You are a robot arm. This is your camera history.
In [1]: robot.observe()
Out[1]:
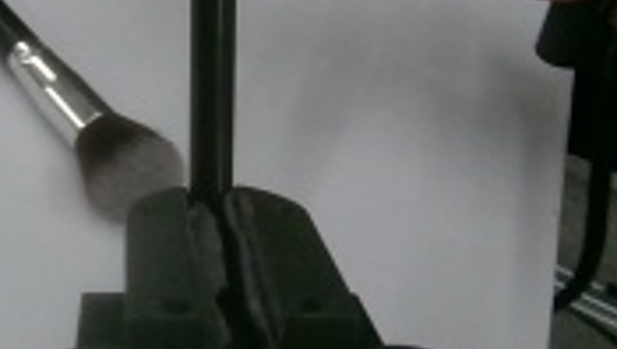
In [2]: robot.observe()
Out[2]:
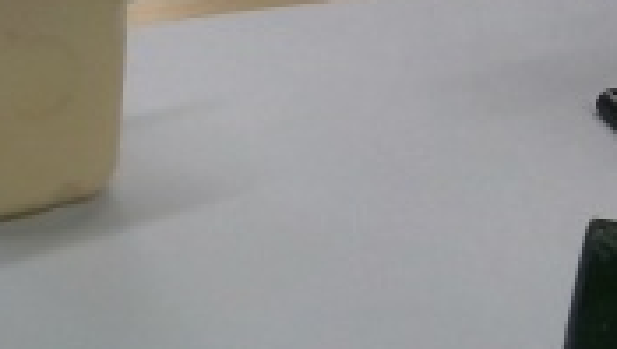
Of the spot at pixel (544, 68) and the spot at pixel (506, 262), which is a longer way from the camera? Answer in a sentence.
Out of the spot at pixel (544, 68) and the spot at pixel (506, 262), the one further from the camera is the spot at pixel (544, 68).

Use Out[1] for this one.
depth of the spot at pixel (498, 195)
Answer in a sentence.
The distance from the camera to the spot at pixel (498, 195) is 35.6 cm.

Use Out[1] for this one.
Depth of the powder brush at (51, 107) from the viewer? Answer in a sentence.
The estimated depth of the powder brush at (51, 107) from the camera is 27.1 cm.

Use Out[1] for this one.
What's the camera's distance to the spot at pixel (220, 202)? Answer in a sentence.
Along the camera's viewing axis, the spot at pixel (220, 202) is 10.2 cm out.

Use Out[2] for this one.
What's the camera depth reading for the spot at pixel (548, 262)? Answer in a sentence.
The z-distance from the camera to the spot at pixel (548, 262) is 33.3 cm.

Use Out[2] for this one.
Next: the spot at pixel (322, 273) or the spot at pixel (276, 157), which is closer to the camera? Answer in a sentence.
Comparing the spot at pixel (322, 273) with the spot at pixel (276, 157), the nearer to the camera is the spot at pixel (322, 273).

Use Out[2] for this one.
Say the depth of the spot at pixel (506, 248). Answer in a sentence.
Looking through the camera, the spot at pixel (506, 248) is about 33.6 cm away.

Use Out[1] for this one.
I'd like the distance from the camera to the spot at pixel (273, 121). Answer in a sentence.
The image puts the spot at pixel (273, 121) at a depth of 33.3 cm.

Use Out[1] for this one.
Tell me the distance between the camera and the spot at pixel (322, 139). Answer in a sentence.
Along the camera's viewing axis, the spot at pixel (322, 139) is 33.7 cm out.

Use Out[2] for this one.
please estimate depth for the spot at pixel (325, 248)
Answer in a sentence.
The z-distance from the camera to the spot at pixel (325, 248) is 31.2 cm.

